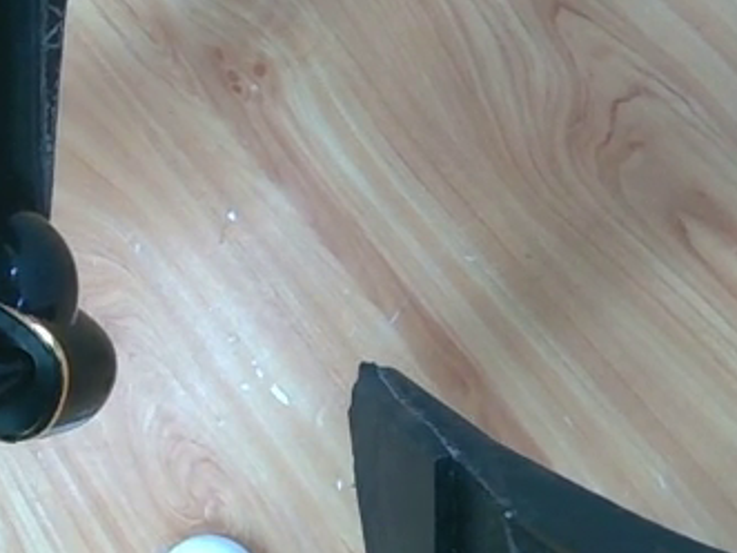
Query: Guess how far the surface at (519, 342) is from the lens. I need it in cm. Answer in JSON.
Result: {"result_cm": 34.7}
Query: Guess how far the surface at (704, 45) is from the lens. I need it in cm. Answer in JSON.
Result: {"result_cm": 35.3}
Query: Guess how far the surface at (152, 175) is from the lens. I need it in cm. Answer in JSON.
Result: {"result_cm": 37.3}
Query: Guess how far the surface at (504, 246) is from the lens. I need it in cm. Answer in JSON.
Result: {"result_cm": 35.2}
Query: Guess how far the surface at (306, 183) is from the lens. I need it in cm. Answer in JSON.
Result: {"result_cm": 36.5}
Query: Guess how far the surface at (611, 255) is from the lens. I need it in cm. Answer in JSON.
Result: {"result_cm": 34.7}
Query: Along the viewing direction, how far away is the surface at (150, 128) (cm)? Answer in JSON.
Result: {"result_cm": 37.7}
